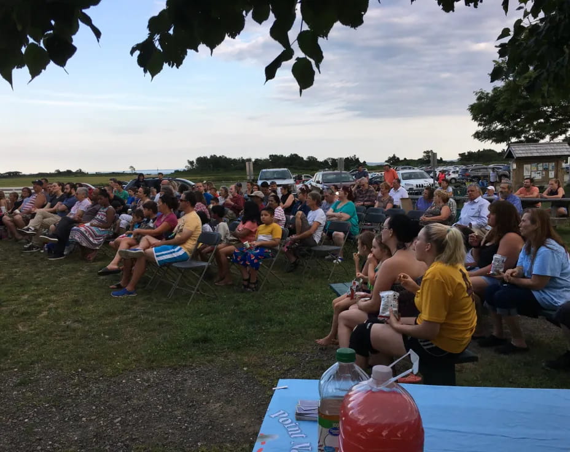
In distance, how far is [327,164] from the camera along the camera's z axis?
50094mm

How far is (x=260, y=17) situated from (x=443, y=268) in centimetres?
188

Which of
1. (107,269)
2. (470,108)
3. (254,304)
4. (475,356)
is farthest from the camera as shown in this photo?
(470,108)

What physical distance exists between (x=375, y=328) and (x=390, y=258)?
660 millimetres

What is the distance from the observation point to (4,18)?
4.95 ft

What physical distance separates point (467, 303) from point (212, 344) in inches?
108

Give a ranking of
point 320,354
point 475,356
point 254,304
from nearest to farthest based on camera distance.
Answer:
1. point 475,356
2. point 320,354
3. point 254,304

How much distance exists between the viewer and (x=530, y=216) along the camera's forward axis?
412cm

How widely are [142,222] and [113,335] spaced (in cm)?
324

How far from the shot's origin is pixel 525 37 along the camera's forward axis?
12.3 feet

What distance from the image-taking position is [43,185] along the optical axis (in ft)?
44.3

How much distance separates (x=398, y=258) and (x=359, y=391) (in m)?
2.34

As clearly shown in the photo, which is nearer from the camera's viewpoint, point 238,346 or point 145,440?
point 145,440

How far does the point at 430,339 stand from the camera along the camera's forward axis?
2982 mm

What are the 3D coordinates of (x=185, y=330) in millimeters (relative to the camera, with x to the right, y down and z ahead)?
(-1102, 1149, 5301)

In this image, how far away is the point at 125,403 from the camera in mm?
3697

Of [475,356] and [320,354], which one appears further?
[320,354]

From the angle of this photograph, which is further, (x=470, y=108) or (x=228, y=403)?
(x=470, y=108)

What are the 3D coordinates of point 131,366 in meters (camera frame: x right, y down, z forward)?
(-1.40, 1.29, 4.38)

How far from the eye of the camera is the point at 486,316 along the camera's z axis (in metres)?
5.45

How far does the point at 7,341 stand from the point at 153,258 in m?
2.06

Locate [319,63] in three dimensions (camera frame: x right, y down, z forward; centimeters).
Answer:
(12, -57, 170)

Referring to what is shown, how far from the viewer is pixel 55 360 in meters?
4.62
